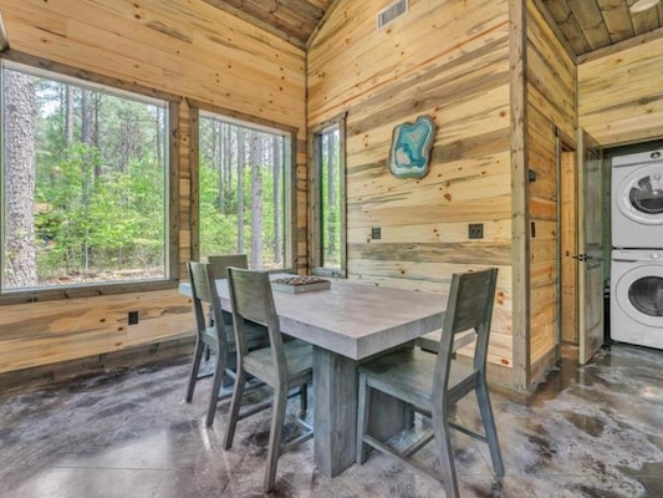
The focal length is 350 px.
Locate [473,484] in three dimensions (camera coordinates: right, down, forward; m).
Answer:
(0.63, 1.03, 1.50)

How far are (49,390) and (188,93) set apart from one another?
9.07 ft

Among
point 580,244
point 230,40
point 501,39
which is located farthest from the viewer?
point 230,40

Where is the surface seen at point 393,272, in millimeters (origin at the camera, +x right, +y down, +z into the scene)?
(602, 219, 3296)

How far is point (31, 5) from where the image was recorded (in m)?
2.81

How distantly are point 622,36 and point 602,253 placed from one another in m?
2.02

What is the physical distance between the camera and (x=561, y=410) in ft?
6.93

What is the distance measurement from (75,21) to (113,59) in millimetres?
338

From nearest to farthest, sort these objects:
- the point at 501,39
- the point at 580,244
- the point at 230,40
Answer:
the point at 501,39, the point at 580,244, the point at 230,40

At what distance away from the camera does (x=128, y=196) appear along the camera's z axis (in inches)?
129

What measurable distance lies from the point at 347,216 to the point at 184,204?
1647mm

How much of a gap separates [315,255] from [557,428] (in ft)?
9.96

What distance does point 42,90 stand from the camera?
2932mm

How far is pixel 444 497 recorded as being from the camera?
57.0 inches

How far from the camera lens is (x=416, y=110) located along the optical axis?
305 centimetres

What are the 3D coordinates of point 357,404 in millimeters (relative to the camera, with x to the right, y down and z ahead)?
(130, 739, 1661)

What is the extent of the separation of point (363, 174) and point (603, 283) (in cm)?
281

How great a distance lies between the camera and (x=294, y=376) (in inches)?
64.3

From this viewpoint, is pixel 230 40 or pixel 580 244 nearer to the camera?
pixel 580 244

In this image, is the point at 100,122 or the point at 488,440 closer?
the point at 488,440

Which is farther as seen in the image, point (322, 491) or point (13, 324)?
point (13, 324)

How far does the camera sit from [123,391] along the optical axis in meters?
2.59

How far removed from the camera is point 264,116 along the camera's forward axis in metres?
4.05
